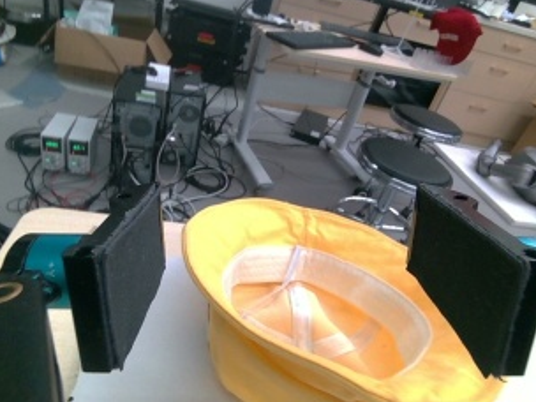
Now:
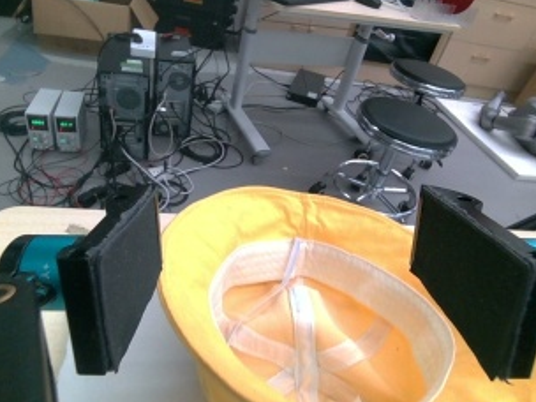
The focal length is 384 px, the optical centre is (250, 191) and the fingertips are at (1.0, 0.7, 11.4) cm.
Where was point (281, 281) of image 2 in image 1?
[282, 282]
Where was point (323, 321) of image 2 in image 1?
[319, 316]
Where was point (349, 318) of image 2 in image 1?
[342, 318]
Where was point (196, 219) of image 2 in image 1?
[211, 220]
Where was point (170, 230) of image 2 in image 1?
[188, 226]
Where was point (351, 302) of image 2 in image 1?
[344, 304]
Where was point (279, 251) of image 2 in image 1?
[281, 256]
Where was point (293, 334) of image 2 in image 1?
[292, 325]
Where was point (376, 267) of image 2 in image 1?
[367, 273]
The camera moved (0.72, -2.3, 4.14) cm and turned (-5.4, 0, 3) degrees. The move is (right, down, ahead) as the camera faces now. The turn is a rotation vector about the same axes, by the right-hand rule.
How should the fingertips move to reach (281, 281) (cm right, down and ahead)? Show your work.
Same point in image 1: (282, 282)
Lens distortion: small
Corrected for the turn = (282, 282) rotated by (5.4, 0, -3) degrees = (285, 243)
Disparity in y = 243 - 281 = -38 px
Pixels from centre = 243 - 191 = 52 px
Depth = (focal length × move down - pixels from centre × move ahead) / disparity = (384 × (-2.3) - 52 × 4.14) / (-38) = (-883.2 - 215.28) / (-38) = -1098.48 / (-38) = 28.9 cm
Right of the camera = (x - centre x) × depth / focal length = (281 - 250) × 28.9 / 384 = 2.3 cm
Down from the camera = (y - centre y) × depth / focal length = (281 - 191) × 28.9 / 384 = 6.8 cm
From the fingertips = (right, down, depth) - fingertips = (2.3, 6.8, 28.9) - (1.0, 0.7, 11.4) = (1.3, 6.1, 17.5) cm
If I closed now, would that point be between the fingertips? no
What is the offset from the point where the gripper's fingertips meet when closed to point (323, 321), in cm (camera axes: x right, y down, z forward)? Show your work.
Same point in image 1: (319, 316)
Lens distortion: small
Corrected for the turn = (319, 316) rotated by (5.4, 0, -3) degrees = (323, 273)
Disparity in y = 273 - 321 = -48 px
Pixels from centre = 273 - 191 = 82 px
Depth = (focal length × move down - pixels from centre × move ahead) / disparity = (384 × (-2.3) - 82 × 4.14) / (-48) = (-883.2 - 339.48) / (-48) = -1222.68 / (-48) = 25.5 cm
Right of the camera = (x - centre x) × depth / focal length = (323 - 250) × 25.5 / 384 = 4.8 cm
Down from the camera = (y - centre y) × depth / focal length = (321 - 191) × 25.5 / 384 = 8.6 cm
From the fingertips = (right, down, depth) - fingertips = (4.8, 8.6, 25.5) - (1.0, 0.7, 11.4) = (3.8, 7.9, 14.1) cm
If I closed now, would that point be between the fingertips? no
